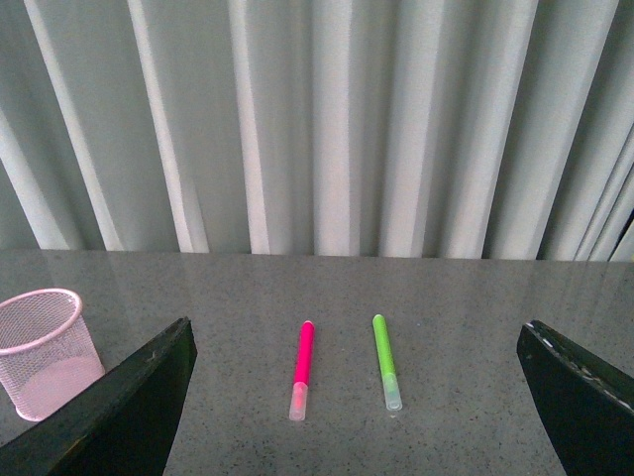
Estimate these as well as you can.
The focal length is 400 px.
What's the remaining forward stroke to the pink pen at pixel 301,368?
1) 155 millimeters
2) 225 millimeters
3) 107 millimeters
2
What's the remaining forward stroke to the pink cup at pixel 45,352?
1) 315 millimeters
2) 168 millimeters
2
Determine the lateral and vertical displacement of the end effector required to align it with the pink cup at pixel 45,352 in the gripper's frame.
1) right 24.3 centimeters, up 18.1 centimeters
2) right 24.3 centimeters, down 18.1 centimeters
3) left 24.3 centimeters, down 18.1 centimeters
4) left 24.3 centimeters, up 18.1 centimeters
3
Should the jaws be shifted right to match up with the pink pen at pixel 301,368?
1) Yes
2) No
2
